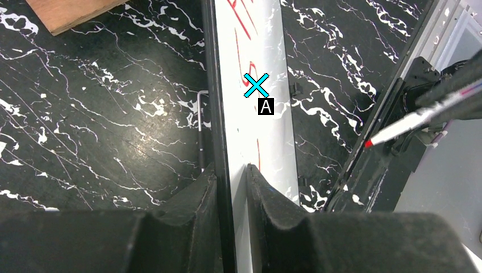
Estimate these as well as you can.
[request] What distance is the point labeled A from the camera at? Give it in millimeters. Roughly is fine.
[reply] It's 194 millimeters away.
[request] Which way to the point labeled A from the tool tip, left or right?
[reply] Right, I think.
